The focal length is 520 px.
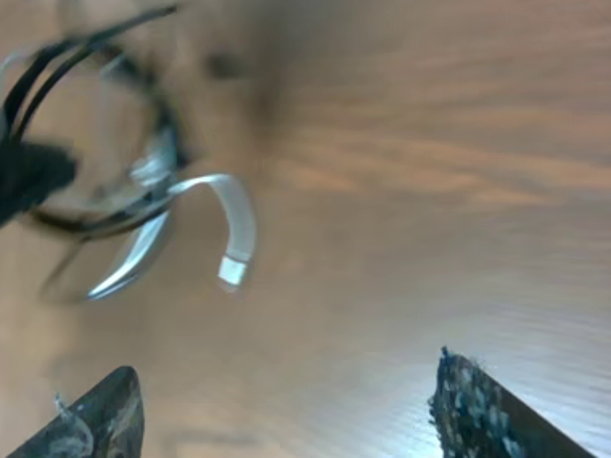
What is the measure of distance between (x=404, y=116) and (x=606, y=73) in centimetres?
10.5

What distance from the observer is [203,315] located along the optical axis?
1.338 ft

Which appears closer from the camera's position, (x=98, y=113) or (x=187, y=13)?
(x=187, y=13)

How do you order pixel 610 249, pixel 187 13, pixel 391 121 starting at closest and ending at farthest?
1. pixel 610 249
2. pixel 391 121
3. pixel 187 13

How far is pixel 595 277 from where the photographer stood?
0.250 meters

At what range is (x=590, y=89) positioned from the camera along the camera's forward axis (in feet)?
0.847

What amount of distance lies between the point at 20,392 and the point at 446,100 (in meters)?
0.561

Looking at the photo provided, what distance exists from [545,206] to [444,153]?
62 millimetres

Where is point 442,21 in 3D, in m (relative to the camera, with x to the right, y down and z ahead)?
(0.080, -0.121, 0.308)

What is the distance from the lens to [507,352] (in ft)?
0.885

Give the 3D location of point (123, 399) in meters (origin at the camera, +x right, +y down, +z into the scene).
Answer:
(-0.030, 0.028, 0.084)

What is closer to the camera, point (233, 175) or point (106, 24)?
point (233, 175)

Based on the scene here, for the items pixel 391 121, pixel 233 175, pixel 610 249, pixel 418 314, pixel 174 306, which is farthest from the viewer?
pixel 174 306

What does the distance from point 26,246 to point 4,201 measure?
0.426 meters

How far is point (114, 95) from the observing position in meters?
0.516

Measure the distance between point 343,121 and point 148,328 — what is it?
24.8cm

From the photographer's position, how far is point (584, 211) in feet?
0.837

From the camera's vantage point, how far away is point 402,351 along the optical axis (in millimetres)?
303

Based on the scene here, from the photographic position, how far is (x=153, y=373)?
0.439 m

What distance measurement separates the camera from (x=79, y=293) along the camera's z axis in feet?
1.712

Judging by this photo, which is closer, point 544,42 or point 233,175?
point 544,42

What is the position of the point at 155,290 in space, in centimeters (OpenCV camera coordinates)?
(-13.1, 5.3, 44.8)

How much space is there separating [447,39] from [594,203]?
0.123 meters
